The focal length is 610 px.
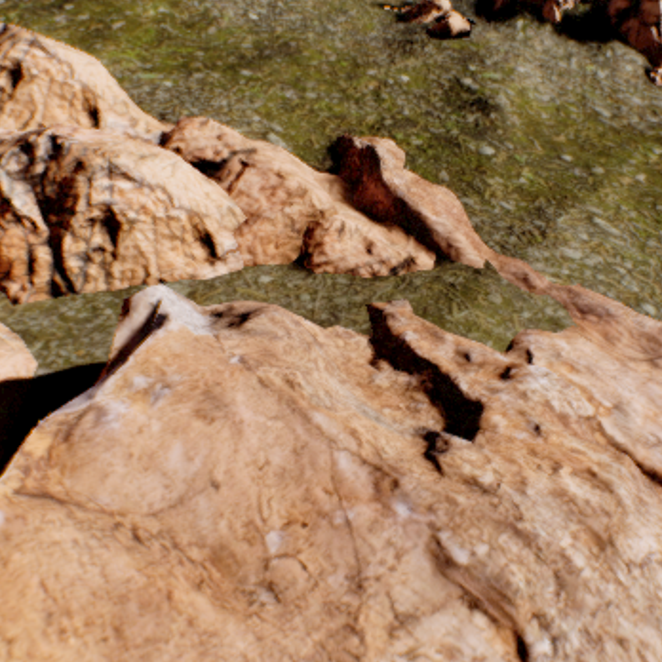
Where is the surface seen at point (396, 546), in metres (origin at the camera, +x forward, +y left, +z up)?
(16.18, -1.79, -5.50)

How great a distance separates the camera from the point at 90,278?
106 ft

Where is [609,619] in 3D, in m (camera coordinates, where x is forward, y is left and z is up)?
(14.92, -6.87, -6.96)

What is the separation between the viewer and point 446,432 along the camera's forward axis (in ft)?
72.1

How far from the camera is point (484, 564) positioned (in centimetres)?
1544

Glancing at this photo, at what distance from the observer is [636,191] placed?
140ft

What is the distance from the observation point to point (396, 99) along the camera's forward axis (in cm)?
5251

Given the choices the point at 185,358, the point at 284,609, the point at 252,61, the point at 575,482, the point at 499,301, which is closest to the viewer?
the point at 284,609

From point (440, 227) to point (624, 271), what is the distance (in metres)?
11.6

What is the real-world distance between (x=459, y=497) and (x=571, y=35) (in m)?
61.3

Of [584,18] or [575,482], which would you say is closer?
[575,482]

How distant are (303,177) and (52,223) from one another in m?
14.9

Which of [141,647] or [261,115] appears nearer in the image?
[141,647]

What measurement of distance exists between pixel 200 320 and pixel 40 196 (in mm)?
14949

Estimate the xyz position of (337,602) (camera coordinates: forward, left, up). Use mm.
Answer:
(15188, -259, -6380)

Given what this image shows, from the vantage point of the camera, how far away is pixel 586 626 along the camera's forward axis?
14.7 metres

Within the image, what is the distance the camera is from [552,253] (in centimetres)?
3604

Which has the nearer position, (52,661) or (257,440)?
(52,661)

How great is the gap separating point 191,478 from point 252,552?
2.77 m

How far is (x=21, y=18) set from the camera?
189 ft

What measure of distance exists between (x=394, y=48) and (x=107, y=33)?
1097 inches

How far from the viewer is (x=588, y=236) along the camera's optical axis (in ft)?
123

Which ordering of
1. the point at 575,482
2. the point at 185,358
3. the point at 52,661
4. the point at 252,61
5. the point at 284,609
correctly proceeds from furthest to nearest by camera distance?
the point at 252,61, the point at 185,358, the point at 575,482, the point at 284,609, the point at 52,661
